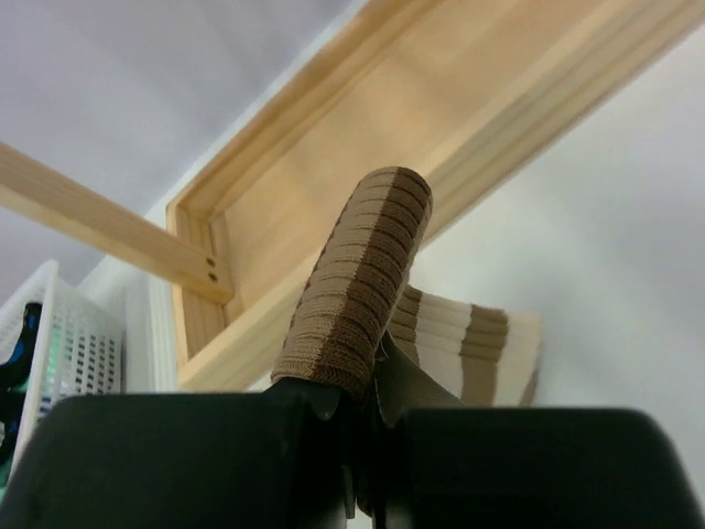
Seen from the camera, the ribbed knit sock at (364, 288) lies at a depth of 9.8 cm.
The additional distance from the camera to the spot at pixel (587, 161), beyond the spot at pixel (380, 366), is 16.7 cm.
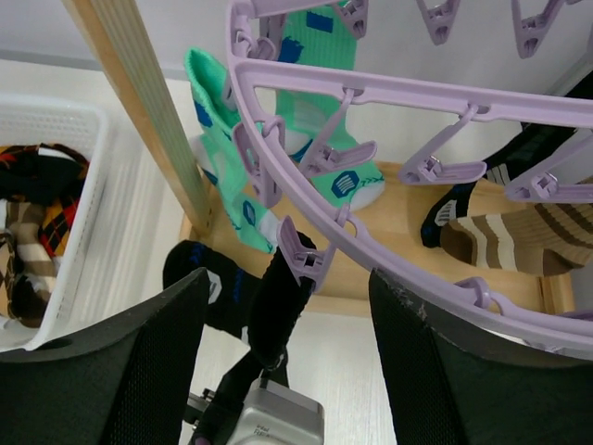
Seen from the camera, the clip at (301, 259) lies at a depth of 19.0 cm.
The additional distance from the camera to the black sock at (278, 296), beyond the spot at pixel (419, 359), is 11.0 cm.
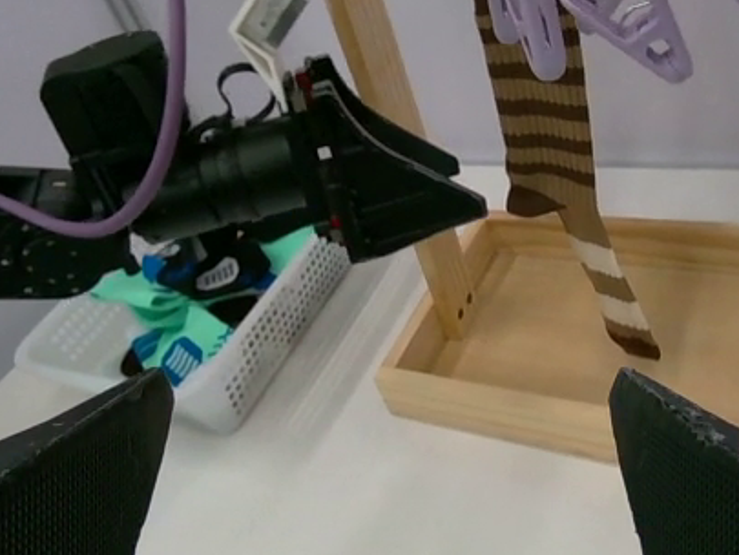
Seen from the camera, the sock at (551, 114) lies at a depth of 45.5 cm.
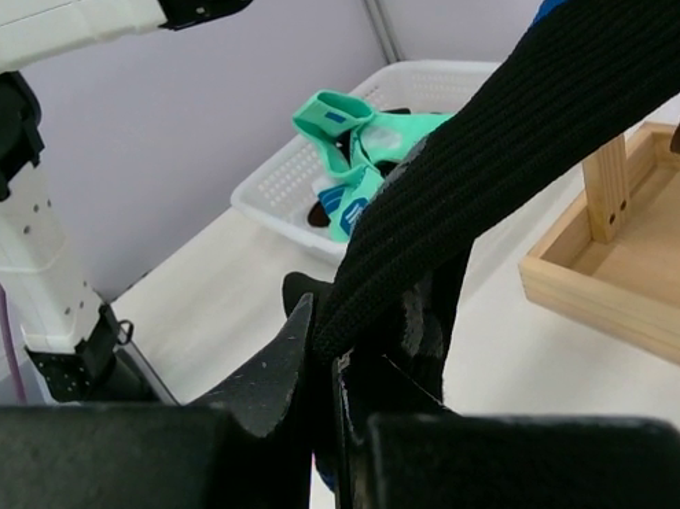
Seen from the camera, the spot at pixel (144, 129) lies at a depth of 85.1 cm.
